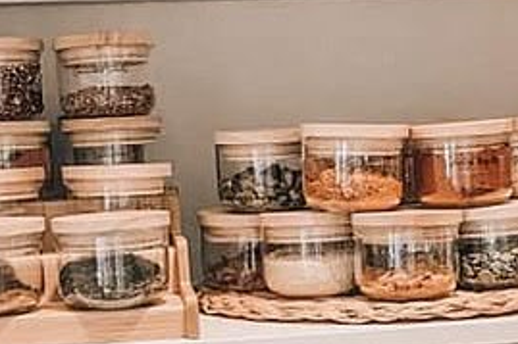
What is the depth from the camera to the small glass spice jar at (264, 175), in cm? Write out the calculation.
Opposite edges: (215, 170), (302, 170)
Actual span across the line of sight ≈ 7.3 cm
Span in pixels = 302 - 215 = 87 px
Focal length ≈ 1480 px
Depth = focal length * actual span / span in pixels = 1480 * 7.3 / 87 = 124.2 cm
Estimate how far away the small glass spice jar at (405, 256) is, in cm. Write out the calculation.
Opposite edges: (354, 255), (459, 255)
Actual span across the line of sight ≈ 8.2 cm
Span in pixels = 459 - 354 = 105 px
Depth = focal length * actual span / span in pixels = 1480 * 8.2 / 105 = 115.6 cm
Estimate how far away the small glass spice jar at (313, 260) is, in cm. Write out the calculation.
Opposite edges: (262, 255), (354, 255)
Actual span across the line of sight ≈ 7.4 cm
Span in pixels = 354 - 262 = 92 px
Depth = focal length * actual span / span in pixels = 1480 * 7.4 / 92 = 119.0 cm
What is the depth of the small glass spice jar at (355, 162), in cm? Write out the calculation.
Opposite edges: (301, 168), (405, 168)
Actual span across the line of sight ≈ 8.3 cm
Span in pixels = 405 - 301 = 104 px
Depth = focal length * actual span / span in pixels = 1480 * 8.3 / 104 = 118.1 cm
